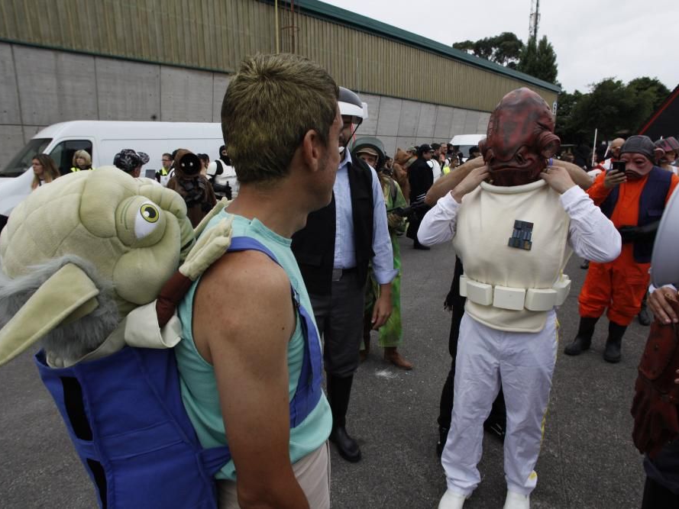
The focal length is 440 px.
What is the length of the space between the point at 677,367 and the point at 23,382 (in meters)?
4.06

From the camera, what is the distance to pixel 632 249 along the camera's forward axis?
3.80 metres

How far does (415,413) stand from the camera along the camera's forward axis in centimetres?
303

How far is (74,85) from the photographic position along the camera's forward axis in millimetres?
11184

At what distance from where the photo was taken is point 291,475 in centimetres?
89

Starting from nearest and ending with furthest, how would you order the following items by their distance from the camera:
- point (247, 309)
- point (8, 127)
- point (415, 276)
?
point (247, 309)
point (415, 276)
point (8, 127)

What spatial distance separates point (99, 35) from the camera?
1141cm

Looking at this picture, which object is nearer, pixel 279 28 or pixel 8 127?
pixel 8 127

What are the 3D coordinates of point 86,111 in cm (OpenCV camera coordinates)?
(-661, -375, 1148)

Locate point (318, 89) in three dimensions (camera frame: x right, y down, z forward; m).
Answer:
(-0.05, -0.36, 0.96)

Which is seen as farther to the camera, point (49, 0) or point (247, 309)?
point (49, 0)

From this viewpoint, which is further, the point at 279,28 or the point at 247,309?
the point at 279,28

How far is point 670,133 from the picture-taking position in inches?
381

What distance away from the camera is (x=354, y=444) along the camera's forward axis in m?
2.61

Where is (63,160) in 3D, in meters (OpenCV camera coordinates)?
(-4.89, -1.66, 7.76)

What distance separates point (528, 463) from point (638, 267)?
2.53 metres

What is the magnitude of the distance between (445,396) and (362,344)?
122 centimetres

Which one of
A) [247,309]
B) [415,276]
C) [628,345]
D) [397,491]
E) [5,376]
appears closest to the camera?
[247,309]

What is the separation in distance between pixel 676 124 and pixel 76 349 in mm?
11637

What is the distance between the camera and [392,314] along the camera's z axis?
12.2 ft

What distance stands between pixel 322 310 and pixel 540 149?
1.35 m

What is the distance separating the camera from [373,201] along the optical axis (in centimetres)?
262

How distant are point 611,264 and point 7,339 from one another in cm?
434
